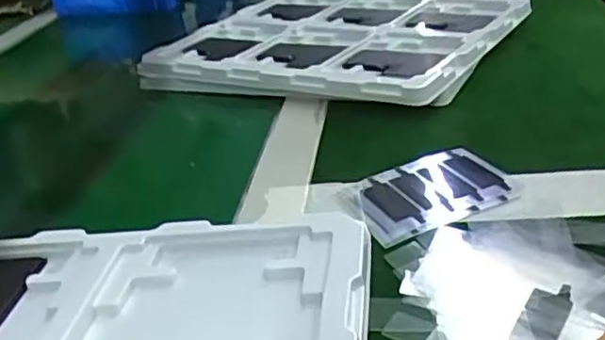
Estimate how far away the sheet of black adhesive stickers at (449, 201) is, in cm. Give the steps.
Opposite edges: (368, 228), (507, 174)
Physical size ≈ 9.3 cm
Size in pixels = √((507 - 368)² + (228 - 174)²) = 149 px
Focal length ≈ 630 px
Depth = focal length · physical size / size in pixels = 630 · 9.3 / 149 = 39.3 cm
